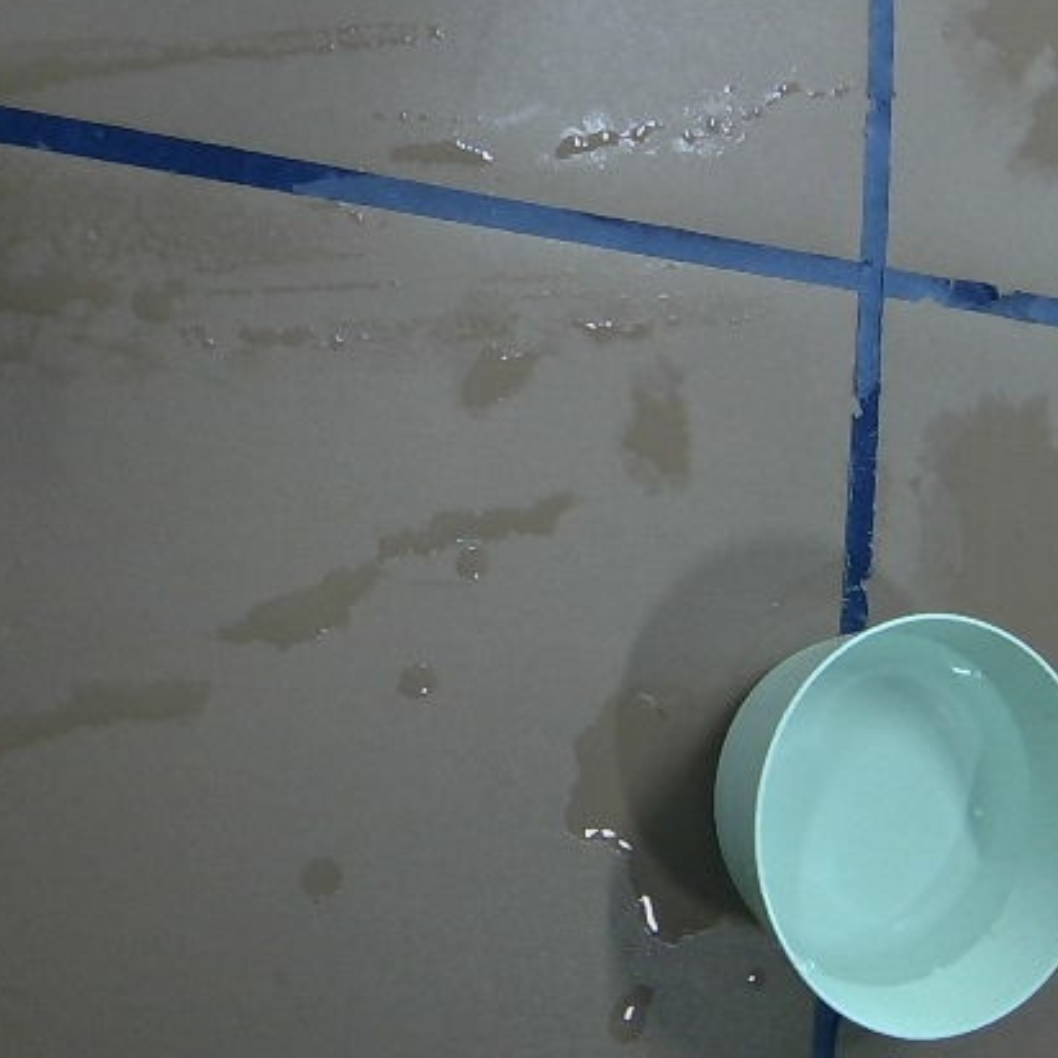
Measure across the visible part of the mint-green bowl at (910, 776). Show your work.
Actual span ≈ 12.3 cm
Opposite edges: (800, 652), (1044, 980)
Span in pixels = √((1044 - 800)² + (980 - 652)²) = 409 px
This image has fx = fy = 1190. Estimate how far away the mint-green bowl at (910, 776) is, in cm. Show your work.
Depth = focal length · actual span / span in pixels = 1190 · 12.3 / 409 = 35.8 cm
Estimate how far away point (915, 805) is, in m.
0.38
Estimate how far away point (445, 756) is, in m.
0.35
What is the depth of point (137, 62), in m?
0.33
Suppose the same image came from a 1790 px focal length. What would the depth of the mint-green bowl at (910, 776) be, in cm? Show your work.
Depth = focal length · actual span / span in pixels = 1790 · 12.3 / 409 = 53.8 cm
